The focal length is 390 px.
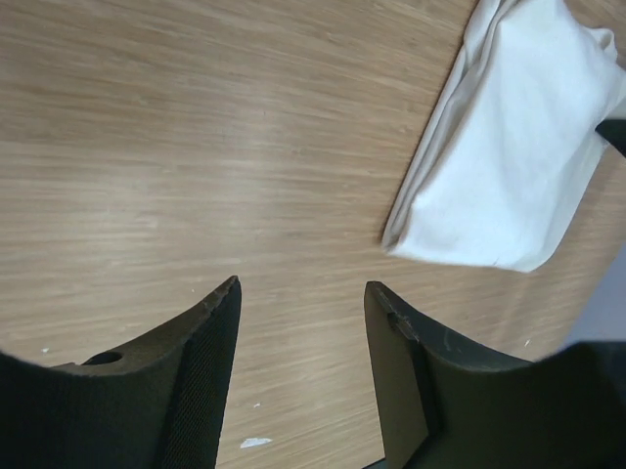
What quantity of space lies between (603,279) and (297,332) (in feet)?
2.15

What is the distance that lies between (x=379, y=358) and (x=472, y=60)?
25.6 cm

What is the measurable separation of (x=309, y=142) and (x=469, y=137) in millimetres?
136

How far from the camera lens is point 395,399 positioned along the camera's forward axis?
0.319 feet

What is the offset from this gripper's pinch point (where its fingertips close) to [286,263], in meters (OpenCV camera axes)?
(-0.017, 0.001, 0.134)

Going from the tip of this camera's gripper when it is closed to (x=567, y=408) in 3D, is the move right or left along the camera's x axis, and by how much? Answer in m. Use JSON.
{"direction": "right", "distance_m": 0.030}

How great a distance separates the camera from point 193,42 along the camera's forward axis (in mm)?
187

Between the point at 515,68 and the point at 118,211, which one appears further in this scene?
the point at 515,68

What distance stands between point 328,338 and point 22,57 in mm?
289

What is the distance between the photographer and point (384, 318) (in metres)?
0.11

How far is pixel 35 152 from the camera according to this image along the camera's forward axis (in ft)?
0.57

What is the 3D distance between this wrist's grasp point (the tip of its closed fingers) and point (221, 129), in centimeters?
11.2

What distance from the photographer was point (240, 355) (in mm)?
303

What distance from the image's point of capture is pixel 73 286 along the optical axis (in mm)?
211

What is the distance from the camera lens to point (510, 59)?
294mm

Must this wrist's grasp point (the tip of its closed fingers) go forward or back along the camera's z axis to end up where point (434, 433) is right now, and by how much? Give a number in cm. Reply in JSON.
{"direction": "back", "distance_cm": 8.0}

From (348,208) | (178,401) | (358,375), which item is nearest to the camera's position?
(178,401)

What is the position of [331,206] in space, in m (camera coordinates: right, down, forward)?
(0.012, -0.022, 0.280)

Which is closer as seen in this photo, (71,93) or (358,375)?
(71,93)

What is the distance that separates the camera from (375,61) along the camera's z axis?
243mm

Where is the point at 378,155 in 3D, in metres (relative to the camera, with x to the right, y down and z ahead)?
(0.047, -0.059, 0.280)

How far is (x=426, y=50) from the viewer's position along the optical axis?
0.852 ft

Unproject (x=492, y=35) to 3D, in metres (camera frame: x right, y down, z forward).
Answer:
(0.132, -0.148, 0.280)

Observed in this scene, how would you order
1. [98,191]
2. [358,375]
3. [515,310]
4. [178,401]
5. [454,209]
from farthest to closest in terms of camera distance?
[515,310], [358,375], [454,209], [98,191], [178,401]

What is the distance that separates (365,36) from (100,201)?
17.9 cm

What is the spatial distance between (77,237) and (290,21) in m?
0.16

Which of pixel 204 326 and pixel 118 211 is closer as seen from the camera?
pixel 204 326
